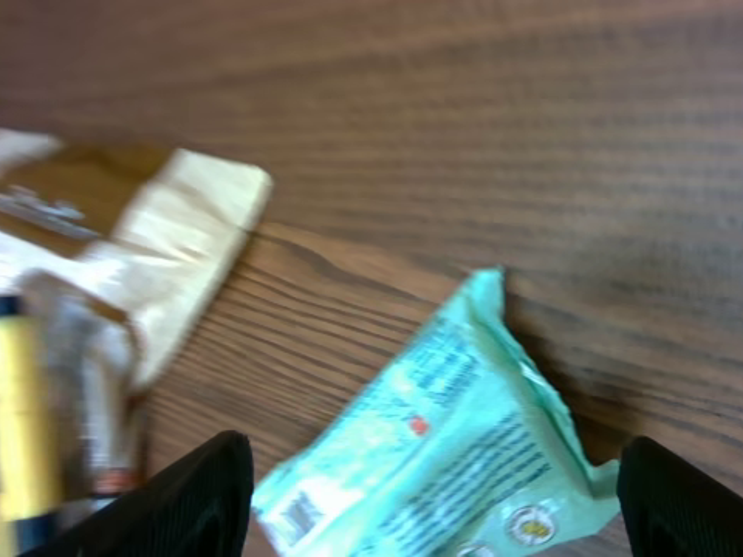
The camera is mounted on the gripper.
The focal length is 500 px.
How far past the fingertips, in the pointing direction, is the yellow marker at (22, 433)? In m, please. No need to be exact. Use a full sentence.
The fingertips would come level with the yellow marker at (22, 433) after a forward move of 0.07 m.
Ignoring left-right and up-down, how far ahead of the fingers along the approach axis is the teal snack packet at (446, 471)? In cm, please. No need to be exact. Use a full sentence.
The approach depth from the fingertips to the teal snack packet at (446, 471) is about 4 cm.
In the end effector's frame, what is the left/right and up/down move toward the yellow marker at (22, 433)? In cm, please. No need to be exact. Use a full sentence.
The sideways and vertical offset from the gripper's axis to the yellow marker at (22, 433) is 15 cm to the left and 6 cm down.
